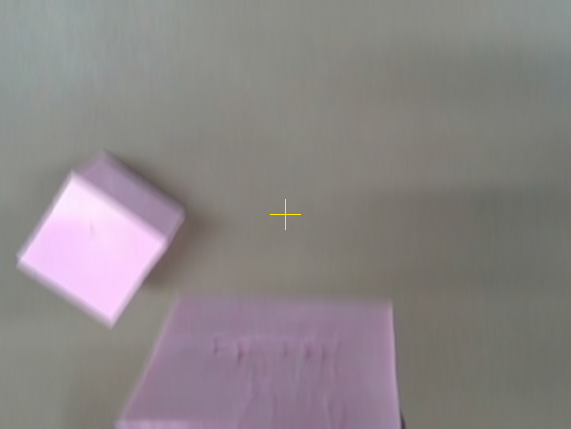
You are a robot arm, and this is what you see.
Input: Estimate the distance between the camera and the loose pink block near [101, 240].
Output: 0.339m
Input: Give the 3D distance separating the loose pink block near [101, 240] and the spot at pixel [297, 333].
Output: 0.218m
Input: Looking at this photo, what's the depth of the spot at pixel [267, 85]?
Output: 0.374m
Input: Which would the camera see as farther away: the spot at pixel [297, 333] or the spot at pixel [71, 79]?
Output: the spot at pixel [71, 79]
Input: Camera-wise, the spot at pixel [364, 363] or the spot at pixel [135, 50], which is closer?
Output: the spot at pixel [364, 363]
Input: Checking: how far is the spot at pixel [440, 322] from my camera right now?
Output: 0.415m
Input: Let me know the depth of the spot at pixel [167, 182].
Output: 0.391m
